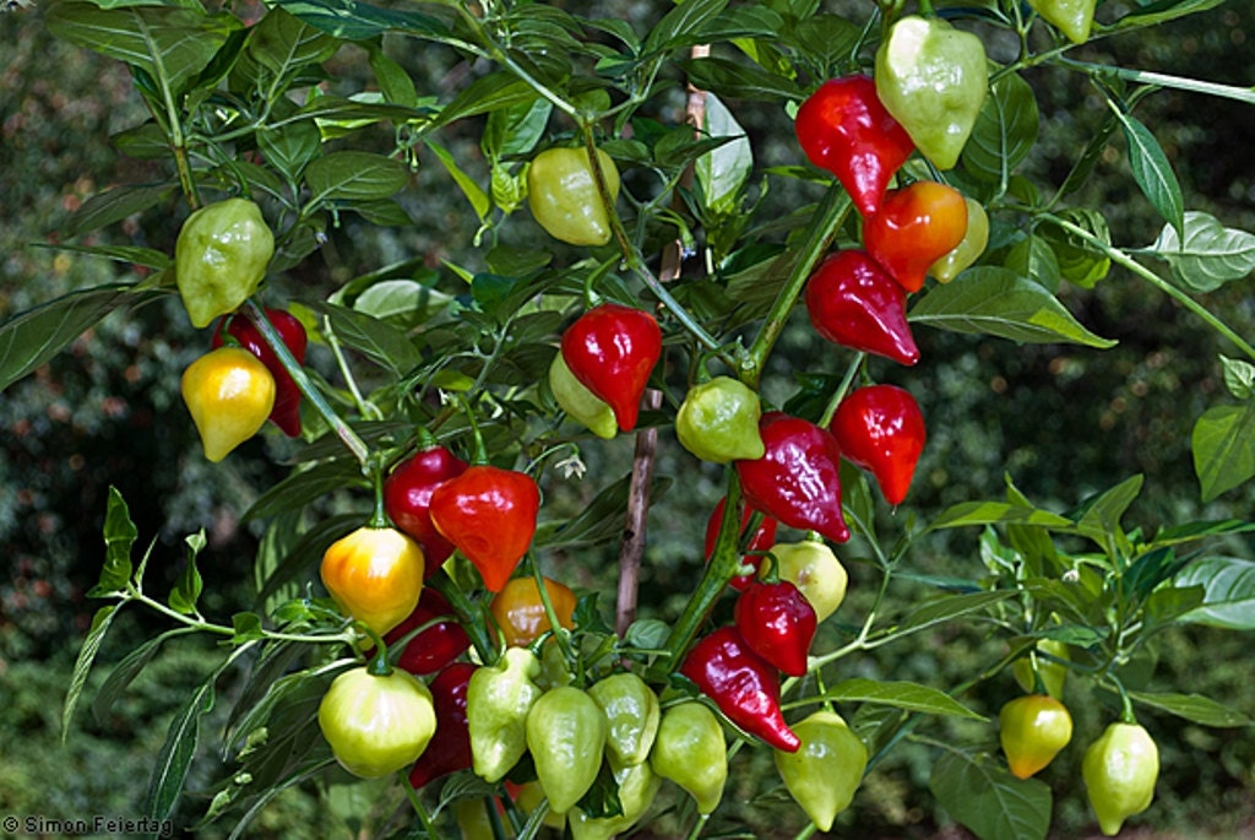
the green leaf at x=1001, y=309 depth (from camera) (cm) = 53.3
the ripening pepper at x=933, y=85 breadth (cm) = 2.4
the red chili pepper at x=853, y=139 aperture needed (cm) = 2.0
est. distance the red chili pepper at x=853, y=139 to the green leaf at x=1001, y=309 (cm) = 7.4
